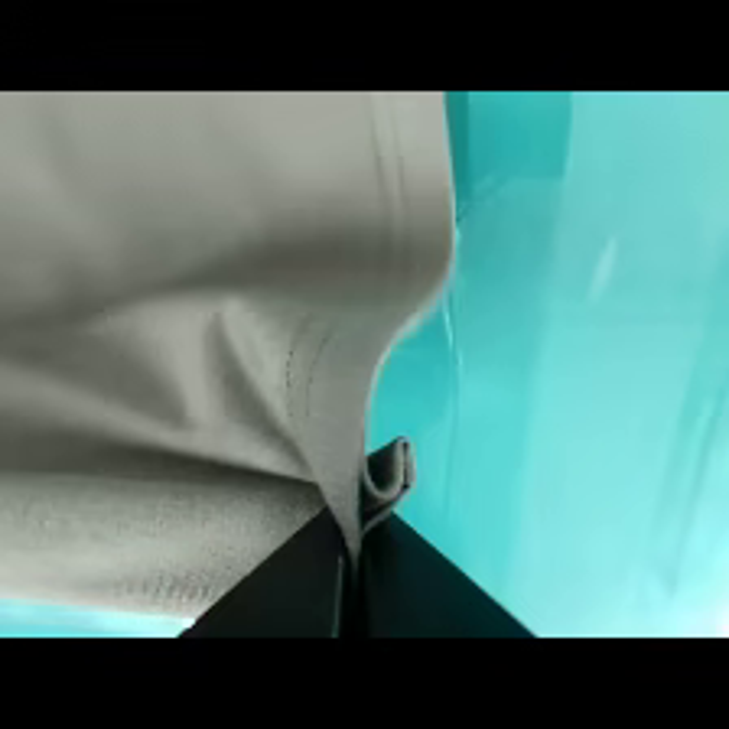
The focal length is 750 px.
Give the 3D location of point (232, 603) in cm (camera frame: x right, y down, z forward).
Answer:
(-1.3, 3.0, 11.2)

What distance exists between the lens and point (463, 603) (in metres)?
0.115

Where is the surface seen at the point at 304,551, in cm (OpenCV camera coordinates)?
(-0.2, 2.6, 13.4)

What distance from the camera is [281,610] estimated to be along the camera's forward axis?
11.1 centimetres

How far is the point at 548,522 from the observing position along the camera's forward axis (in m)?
0.282

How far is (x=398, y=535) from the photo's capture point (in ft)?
0.468

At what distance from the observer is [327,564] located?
0.421 ft

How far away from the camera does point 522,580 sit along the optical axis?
0.297 metres

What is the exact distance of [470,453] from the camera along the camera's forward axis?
10.55 inches

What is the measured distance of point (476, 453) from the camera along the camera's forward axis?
268mm

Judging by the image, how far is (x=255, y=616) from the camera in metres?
0.109

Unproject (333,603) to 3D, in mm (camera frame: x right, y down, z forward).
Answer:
(3, 31, 115)
